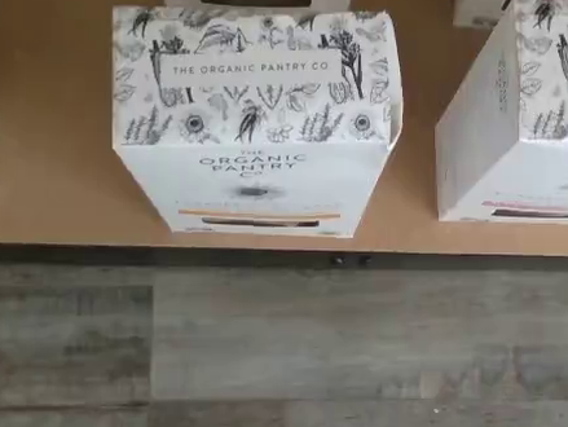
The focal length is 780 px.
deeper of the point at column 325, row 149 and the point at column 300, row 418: point at column 300, row 418
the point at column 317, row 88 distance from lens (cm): 33
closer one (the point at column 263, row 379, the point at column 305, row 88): point at column 305, row 88
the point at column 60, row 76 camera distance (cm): 53
